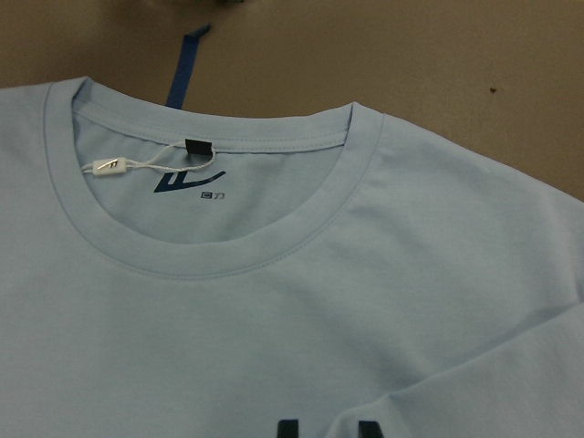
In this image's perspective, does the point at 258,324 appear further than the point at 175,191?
No

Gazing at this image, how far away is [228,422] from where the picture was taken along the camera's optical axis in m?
0.182

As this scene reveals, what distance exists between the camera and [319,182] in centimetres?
22.7

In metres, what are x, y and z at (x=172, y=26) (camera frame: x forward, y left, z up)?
(0.270, 0.077, 0.122)

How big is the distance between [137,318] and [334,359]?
0.311 ft

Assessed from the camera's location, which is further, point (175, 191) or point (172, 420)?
point (175, 191)

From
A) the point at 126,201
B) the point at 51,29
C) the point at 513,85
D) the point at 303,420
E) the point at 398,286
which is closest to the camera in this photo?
the point at 303,420

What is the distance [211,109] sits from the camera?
247 mm

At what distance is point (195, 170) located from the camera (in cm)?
23.0

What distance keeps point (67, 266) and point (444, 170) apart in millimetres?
201

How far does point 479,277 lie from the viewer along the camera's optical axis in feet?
0.671

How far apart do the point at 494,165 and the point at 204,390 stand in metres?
0.185

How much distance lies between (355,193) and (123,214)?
4.82 inches

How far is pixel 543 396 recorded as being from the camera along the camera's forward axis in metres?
0.184

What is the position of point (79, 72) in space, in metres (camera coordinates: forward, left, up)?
(0.258, 0.131, 0.089)

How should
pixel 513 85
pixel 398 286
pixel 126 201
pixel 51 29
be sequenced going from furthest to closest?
pixel 51 29 → pixel 513 85 → pixel 126 201 → pixel 398 286

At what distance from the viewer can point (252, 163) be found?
23.1 centimetres

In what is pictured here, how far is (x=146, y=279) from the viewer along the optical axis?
20.7 centimetres

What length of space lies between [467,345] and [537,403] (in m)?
0.036

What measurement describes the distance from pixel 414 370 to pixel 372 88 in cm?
15.8

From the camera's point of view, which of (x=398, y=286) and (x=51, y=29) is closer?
(x=398, y=286)

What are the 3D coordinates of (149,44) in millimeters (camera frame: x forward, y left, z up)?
(265, 90, 109)

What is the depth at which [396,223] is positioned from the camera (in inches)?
8.52
